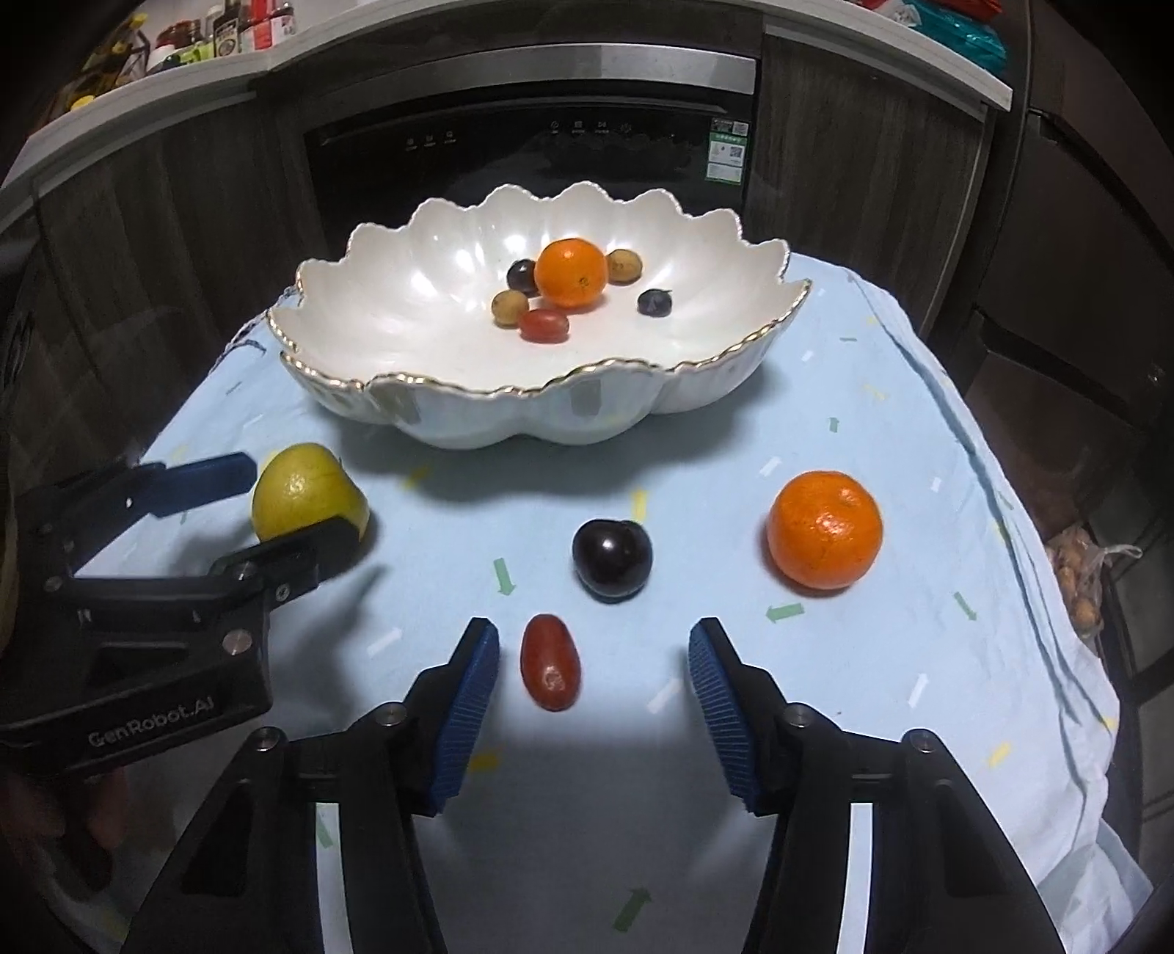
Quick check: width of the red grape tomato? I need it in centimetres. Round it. 2 centimeters.
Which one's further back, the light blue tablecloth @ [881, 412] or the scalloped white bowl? The scalloped white bowl.
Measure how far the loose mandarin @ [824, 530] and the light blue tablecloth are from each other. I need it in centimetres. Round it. 14 centimeters.
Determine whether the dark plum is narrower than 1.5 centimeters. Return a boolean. False
